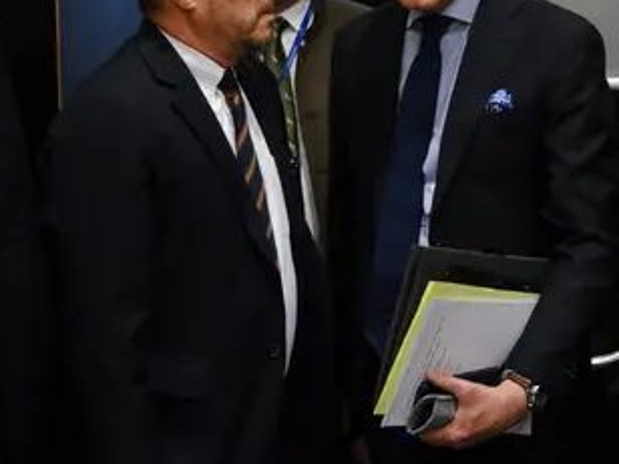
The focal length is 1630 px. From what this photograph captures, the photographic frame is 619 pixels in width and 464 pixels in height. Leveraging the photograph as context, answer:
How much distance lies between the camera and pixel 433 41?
8.65 feet

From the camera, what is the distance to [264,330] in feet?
8.10

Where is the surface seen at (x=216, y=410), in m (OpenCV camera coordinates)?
(-0.14, 0.27, 2.45)

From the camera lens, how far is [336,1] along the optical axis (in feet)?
10.8

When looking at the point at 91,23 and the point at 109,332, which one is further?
the point at 91,23

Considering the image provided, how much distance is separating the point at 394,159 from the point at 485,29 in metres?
0.25

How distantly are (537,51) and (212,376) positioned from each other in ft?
2.36

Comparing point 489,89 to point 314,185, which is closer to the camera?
point 489,89

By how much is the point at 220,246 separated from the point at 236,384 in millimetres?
212

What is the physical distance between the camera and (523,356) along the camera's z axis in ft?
8.20

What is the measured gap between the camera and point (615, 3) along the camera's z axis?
3219mm

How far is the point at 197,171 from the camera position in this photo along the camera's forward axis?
2.43 m

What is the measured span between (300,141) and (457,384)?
64 cm

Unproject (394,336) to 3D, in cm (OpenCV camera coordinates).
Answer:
(13, 16, 243)

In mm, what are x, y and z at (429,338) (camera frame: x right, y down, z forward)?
(178, 158, 2422)

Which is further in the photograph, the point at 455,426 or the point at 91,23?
the point at 91,23

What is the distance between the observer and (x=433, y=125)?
2594 mm

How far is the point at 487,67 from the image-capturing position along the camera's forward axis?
8.35 feet

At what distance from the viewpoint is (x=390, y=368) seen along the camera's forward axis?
8.02 ft

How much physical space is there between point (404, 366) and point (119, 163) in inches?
20.5

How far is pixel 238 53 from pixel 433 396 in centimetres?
63
